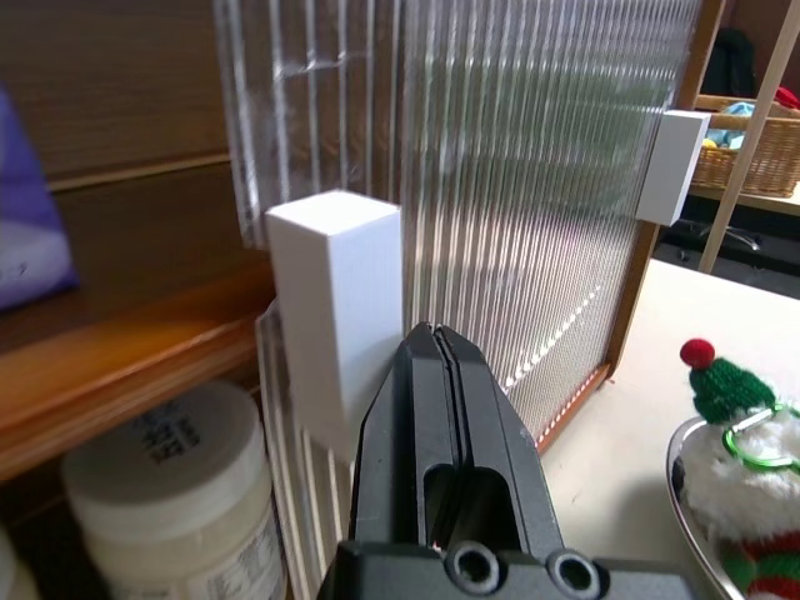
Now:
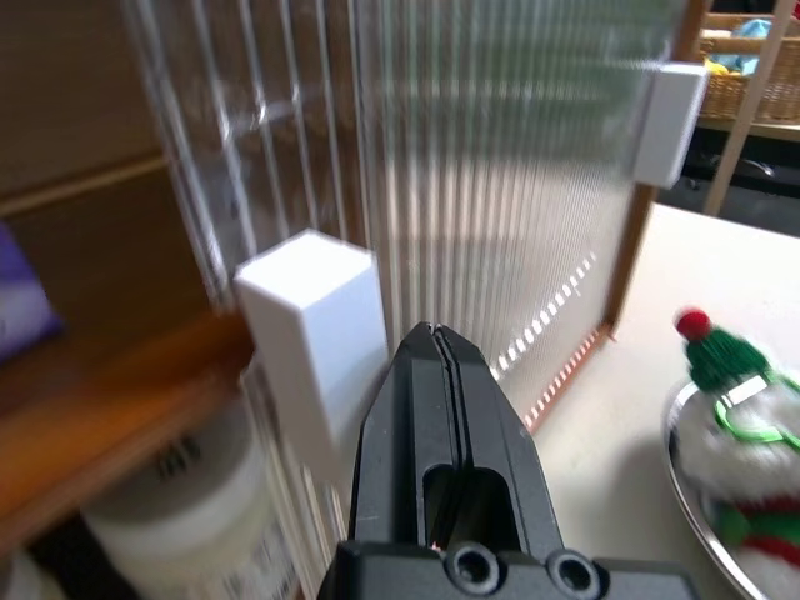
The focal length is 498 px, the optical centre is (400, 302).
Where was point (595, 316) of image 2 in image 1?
[596, 354]
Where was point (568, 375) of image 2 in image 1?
[567, 410]
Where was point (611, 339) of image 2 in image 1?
[610, 381]
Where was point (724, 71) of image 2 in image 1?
[713, 146]
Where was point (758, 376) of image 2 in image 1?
[760, 413]
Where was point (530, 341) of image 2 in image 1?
[536, 365]
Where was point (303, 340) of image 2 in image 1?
moved
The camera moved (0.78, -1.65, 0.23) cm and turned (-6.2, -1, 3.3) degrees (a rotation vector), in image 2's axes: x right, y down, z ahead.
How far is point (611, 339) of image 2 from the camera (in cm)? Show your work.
Same point in image 1: (610, 381)
Lens distortion: small
With the camera's turn undone = (610, 381) rotated by (6.2, 1, -3.3) degrees = (621, 315)
Shift in y = 315 − 339 = -24 px
Pixels from centre = 315 − 302 = 13 px
Depth = (focal length × move down − pixels from centre × move ahead) / shift = (498 × (-1.65) − 13 × 0.23) / (-24) = (-821.7 − 2.99) / (-24) = -824.69 / (-24) = 34.4 cm
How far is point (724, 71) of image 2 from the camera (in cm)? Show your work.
Same point in image 1: (713, 146)
Lens distortion: small
With the camera's turn undone = (713, 146) rotated by (6.2, 1, -3.3) degrees = (728, 63)
Shift in y = 63 − 71 = -8 px, too small to triangulate
Depth by eye ≈ 85.7 cm
